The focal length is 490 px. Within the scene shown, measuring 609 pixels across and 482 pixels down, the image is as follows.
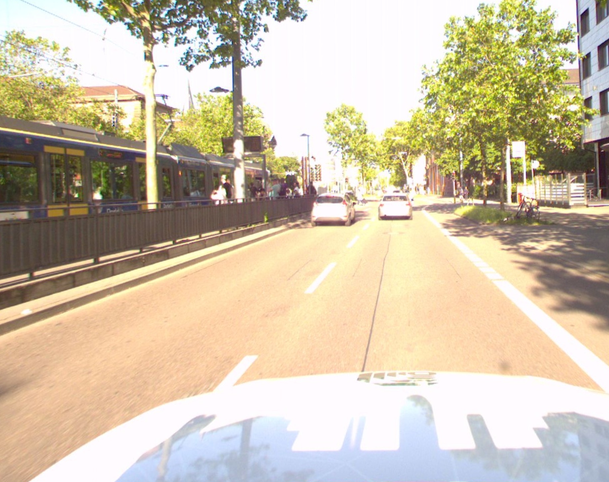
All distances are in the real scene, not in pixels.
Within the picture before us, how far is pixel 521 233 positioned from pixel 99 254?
1245cm

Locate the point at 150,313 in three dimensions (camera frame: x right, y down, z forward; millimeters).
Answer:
(-1892, 893, 6870)

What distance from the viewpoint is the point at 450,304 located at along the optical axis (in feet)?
21.1

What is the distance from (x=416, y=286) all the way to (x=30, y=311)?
5.18 m

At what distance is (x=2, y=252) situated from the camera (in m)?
6.94

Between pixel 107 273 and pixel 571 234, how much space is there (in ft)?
39.9

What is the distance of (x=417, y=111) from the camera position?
27.2m

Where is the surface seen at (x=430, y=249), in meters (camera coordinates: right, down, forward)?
(3.34, 0.23, 12.36)

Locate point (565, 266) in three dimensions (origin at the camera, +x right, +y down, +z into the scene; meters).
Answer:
(5.15, 0.53, 8.86)

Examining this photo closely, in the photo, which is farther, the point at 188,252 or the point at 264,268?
the point at 188,252

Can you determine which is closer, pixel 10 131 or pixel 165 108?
pixel 10 131

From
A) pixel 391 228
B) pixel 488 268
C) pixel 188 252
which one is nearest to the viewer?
pixel 488 268

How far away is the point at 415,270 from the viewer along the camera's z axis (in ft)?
30.7

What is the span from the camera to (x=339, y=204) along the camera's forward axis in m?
20.5

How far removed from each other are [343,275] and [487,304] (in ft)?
10.8

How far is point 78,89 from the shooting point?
4023 centimetres

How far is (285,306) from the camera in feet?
22.3

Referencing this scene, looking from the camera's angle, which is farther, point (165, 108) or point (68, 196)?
point (165, 108)

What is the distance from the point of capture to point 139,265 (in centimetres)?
990

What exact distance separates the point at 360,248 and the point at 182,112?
65275mm

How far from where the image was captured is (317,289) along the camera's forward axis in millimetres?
7849

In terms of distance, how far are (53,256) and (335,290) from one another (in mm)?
4113

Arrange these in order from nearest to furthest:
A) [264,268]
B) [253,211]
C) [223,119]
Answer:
[264,268] → [253,211] → [223,119]
